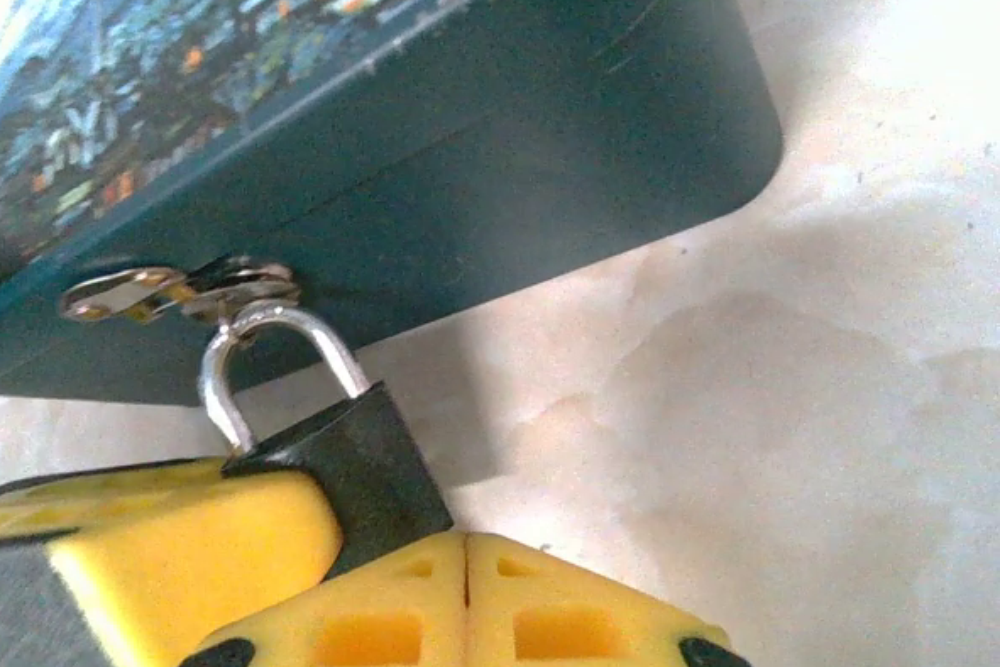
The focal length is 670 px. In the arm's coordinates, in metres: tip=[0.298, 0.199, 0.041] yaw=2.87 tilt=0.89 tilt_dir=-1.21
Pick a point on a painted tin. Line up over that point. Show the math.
Painted tin: pixel (560, 107)
Going straight down, the gripper lands at: (568, 546)
Offset right in the picture ≈ 0.028 m
Offset up in the picture ≈ 0.052 m
Picture right, in the arm's axes = (cos(yaw), sin(yaw)) = (cos(2.87), sin(2.87)) = (-0.963, 0.268)
Picture up, in the arm's axes = (-sin(yaw), cos(yaw)) = (-0.268, -0.963)
Move = offset right * picture right + offset up * picture up = 0.028 * (-0.963, 0.268) + 0.052 * (-0.268, -0.963) = (-0.041, -0.043) m
Goal = tip + move = (0.298, 0.199) + (-0.041, -0.043) = (0.257, 0.156) m
Length of the move = sqrt((-0.041)^2 + (-0.043)^2) = 0.059 m
Lined up to begin with (within 0.02 m)? 0.059 >= 0.02, so no
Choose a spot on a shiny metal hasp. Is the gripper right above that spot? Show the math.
Shiny metal hasp: pixel (136, 293)
Going straight down, the gripper lands at: (568, 546)
Offset right in the picture ≈ -0.032 m
Offset up in the picture ≈ 0.038 m
Picture right, in the arm's axes = (cos(yaw), sin(yaw)) = (cos(2.87), sin(2.87)) = (-0.963, 0.268)
Picture up, in the arm's axes = (-sin(yaw), cos(yaw)) = (-0.268, -0.963)
Move = offset right * picture right + offset up * picture up = -0.032 * (-0.963, 0.268) + 0.038 * (-0.268, -0.963) = (0.021, -0.045) m
Goal = tip + move = (0.298, 0.199) + (0.021, -0.045) = (0.319, 0.154) m
Length of the move = sqrt(0.021^2 + (-0.045)^2) = 0.050 m
Lined up (within 0.02 m)? 0.050 >= 0.02, so no
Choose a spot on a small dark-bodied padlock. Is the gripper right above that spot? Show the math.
Small dark-bodied padlock: pixel (349, 471)
Going straight down, the gripper lands at: (568, 546)
Offset right in the picture ≈ -0.023 m
Offset up in the picture ≈ 0.013 m
Picture right, in the arm's axes = (cos(yaw), sin(yaw)) = (cos(2.87), sin(2.87)) = (-0.963, 0.268)
Picture up, in the arm's axes = (-sin(yaw), cos(yaw)) = (-0.268, -0.963)
Move = offset right * picture right + offset up * picture up = -0.023 * (-0.963, 0.268) + 0.013 * (-0.268, -0.963) = (0.019, -0.019) m
Goal = tip + move = (0.298, 0.199) + (0.019, -0.019) = (0.317, 0.180) m
Length of the move = sqrt(0.019^2 + (-0.019)^2) = 0.027 m
Lined up (within 0.02 m)? 0.027 >= 0.02, so no
